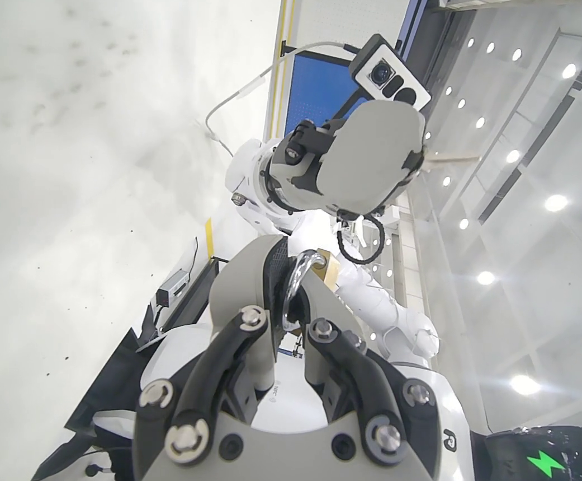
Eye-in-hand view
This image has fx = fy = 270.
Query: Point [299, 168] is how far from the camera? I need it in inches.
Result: 6.9 inches
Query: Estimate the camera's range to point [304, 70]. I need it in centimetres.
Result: 266.5 centimetres
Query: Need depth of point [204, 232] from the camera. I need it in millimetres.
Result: 2234 millimetres
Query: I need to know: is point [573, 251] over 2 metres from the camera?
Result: yes
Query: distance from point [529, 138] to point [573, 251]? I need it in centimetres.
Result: 202.6 centimetres
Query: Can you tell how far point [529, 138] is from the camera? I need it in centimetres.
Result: 435.4 centimetres
